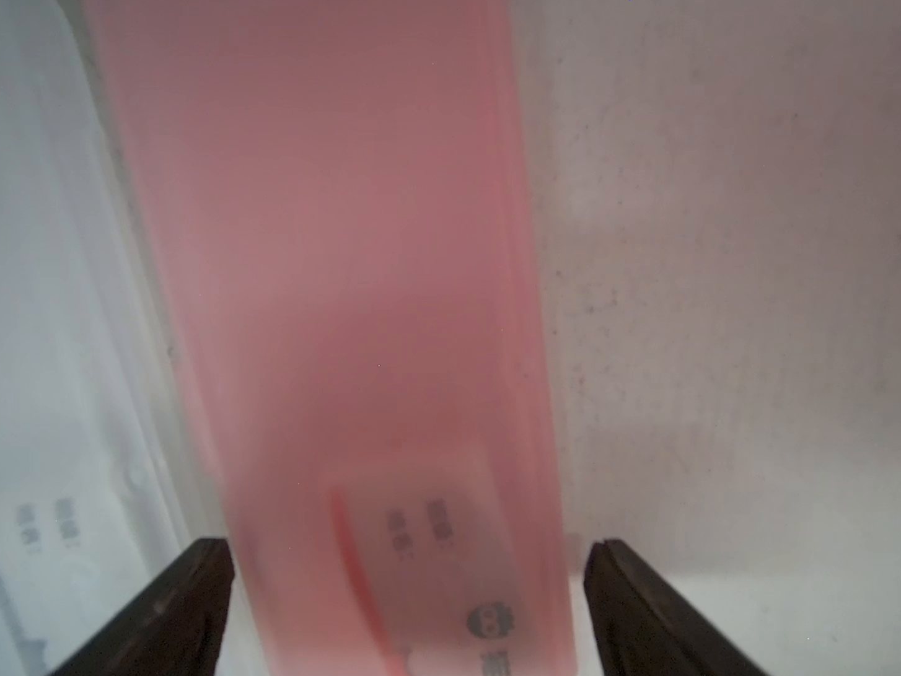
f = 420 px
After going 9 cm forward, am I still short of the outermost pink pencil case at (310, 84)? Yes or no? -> no
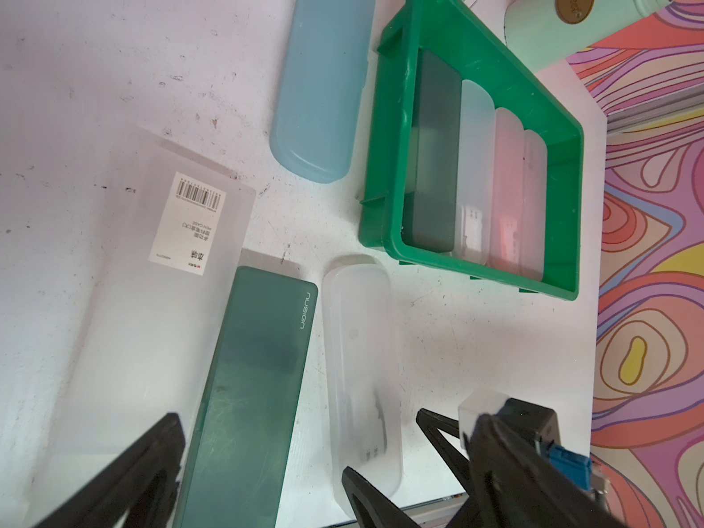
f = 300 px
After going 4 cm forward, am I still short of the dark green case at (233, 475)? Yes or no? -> yes
